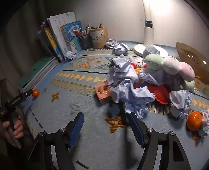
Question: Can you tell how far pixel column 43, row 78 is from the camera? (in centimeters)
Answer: 34.0 centimeters

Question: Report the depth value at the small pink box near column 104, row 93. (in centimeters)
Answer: 16.3 centimeters

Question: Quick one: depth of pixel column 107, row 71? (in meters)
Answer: 0.243 meters

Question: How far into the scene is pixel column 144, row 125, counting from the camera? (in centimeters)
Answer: 7.9 centimeters

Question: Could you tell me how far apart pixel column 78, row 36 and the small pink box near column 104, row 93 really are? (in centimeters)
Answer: 46.9 centimeters

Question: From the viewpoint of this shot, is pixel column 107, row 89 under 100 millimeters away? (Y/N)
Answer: N

